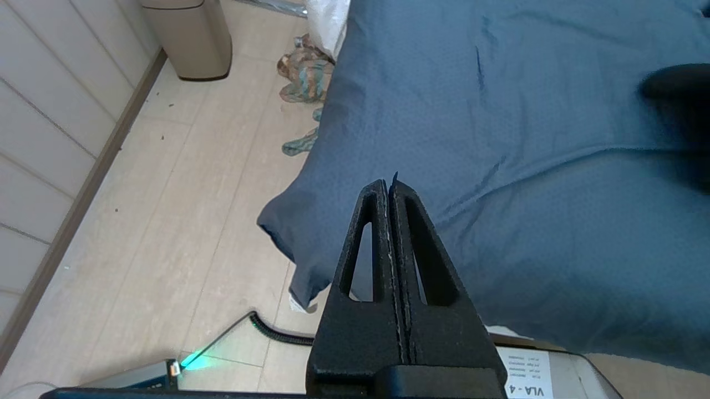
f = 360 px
The estimated depth of pixel (673, 287) from the camera is 41.9 cm.
Taking depth into account, pixel (538, 98) and pixel (236, 37) are 116.2 cm apart.
In this photo, of pixel (236, 37) and pixel (352, 121), the more distant one is pixel (236, 37).
